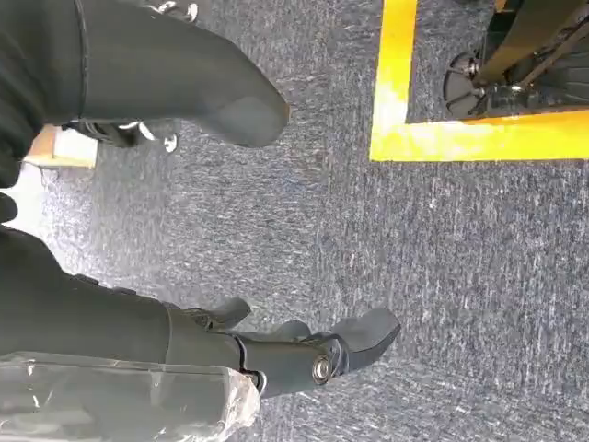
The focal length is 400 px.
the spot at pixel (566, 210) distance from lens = 48.1 centimetres
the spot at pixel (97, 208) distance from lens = 122.0 centimetres
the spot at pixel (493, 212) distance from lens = 53.2 centimetres
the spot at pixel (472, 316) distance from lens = 54.7 centimetres
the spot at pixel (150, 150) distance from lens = 103.9 centimetres
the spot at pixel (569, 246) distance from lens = 47.9 centimetres
